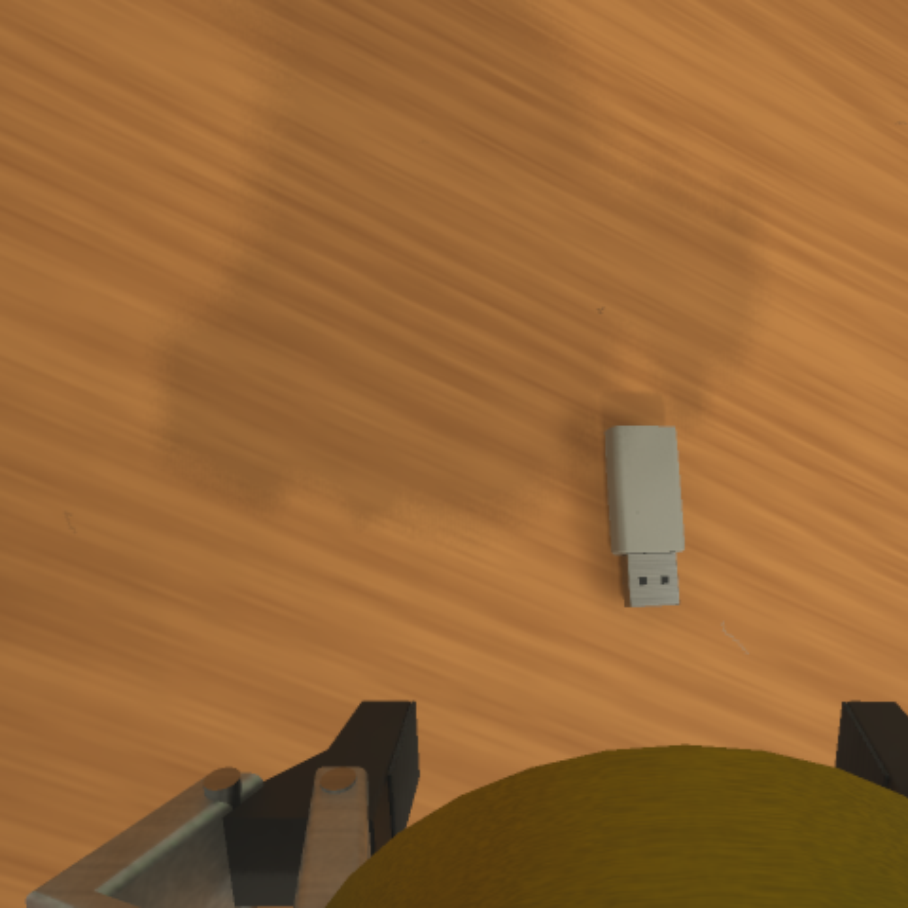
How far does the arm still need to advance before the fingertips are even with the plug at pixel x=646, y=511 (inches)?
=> 2.4 inches
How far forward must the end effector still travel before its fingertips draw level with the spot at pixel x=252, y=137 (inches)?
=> 3.3 inches
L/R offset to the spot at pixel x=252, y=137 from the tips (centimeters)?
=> Left 8.1 centimeters
